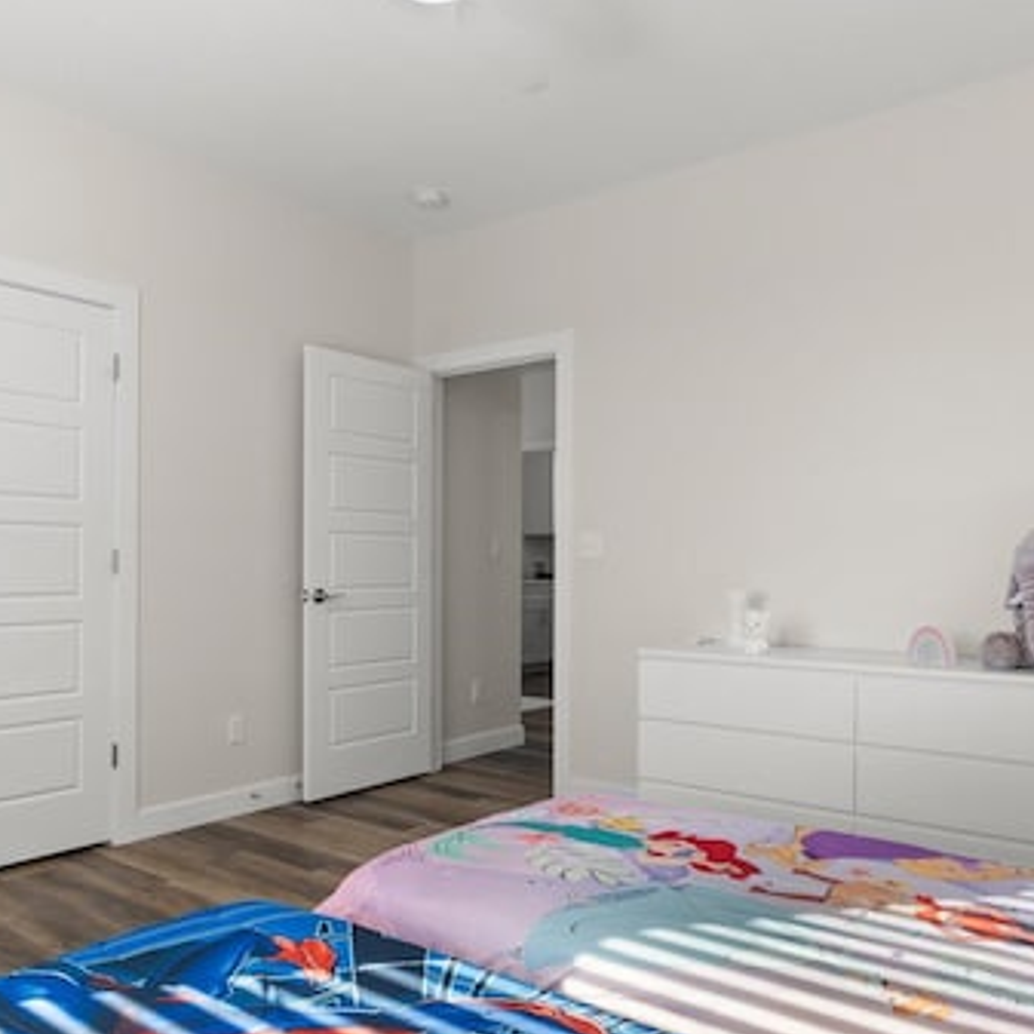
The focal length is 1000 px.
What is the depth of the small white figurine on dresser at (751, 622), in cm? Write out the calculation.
Edges: (751, 590), (751, 653)
True size ≈ 24.5 cm
Size in pixels = 653 - 590 = 63 px
Distance = focal length × true size / size in pixels = 1000 × 24.5 / 63 = 388.9 cm
